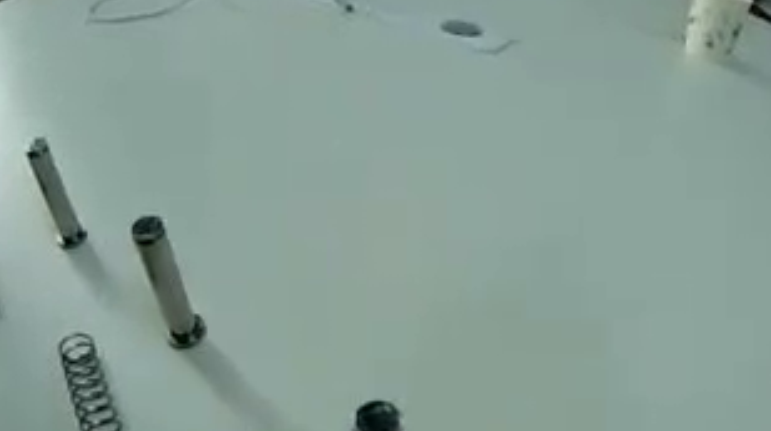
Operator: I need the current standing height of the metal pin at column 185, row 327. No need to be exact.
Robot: I'd say 58 mm.
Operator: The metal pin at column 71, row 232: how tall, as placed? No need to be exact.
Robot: Its top is 55 mm up.
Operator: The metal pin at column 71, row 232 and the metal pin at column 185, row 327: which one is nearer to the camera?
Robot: The metal pin at column 185, row 327, I think.
